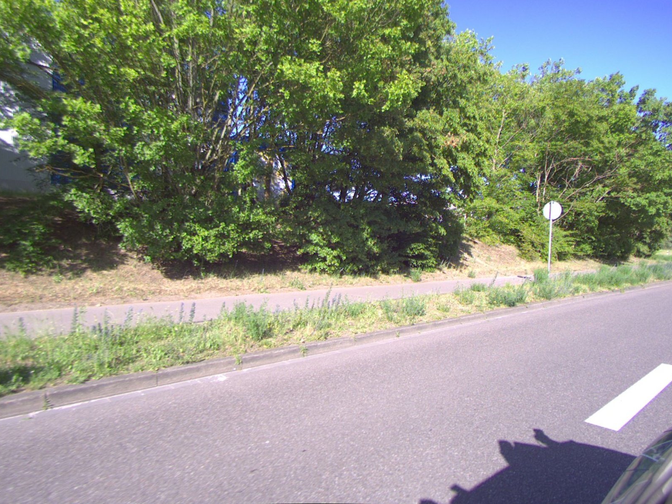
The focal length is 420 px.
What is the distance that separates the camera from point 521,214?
85.4 ft

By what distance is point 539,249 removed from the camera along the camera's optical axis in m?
25.9

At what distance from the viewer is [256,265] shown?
40.6 ft

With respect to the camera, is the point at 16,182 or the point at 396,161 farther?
the point at 16,182

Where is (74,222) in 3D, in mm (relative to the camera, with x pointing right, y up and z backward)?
(-6980, 764, -10818)

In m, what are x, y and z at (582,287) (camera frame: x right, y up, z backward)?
(7.71, -1.08, -13.44)

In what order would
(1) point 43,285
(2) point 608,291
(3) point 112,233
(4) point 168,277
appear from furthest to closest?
(2) point 608,291 → (3) point 112,233 → (4) point 168,277 → (1) point 43,285

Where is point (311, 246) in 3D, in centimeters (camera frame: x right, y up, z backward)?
(-75, 16, -1246)

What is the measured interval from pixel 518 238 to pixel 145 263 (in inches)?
919

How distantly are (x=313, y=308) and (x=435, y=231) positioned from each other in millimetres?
12096

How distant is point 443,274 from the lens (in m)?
16.0

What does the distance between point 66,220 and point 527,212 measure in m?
24.1

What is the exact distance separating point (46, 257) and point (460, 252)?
16.9 meters

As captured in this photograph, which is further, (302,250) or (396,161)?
(302,250)

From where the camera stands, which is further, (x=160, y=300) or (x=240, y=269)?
(x=240, y=269)

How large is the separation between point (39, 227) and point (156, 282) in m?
2.78

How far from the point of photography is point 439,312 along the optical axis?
8.70 metres

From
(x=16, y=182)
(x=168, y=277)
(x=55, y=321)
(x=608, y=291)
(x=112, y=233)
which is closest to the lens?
(x=55, y=321)

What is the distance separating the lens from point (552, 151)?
25.9 metres

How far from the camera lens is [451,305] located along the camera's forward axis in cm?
943

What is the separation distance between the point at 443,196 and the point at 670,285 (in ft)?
35.9

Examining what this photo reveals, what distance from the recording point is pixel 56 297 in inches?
299

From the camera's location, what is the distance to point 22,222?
9105mm
